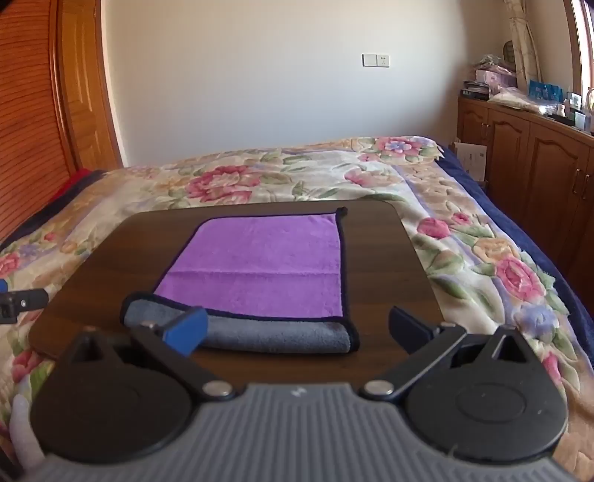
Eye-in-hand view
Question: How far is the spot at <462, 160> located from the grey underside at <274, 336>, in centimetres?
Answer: Close to 161.0 cm.

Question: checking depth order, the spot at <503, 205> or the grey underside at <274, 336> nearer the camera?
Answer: The grey underside at <274, 336>, I think.

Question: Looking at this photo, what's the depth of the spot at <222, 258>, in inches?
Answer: It's roughly 17.5 in from the lens.

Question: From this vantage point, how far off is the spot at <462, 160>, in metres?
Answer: 1.389 m or so.

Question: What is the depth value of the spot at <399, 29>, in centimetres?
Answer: Around 126.3 cm.

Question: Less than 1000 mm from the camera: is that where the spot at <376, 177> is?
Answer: Yep

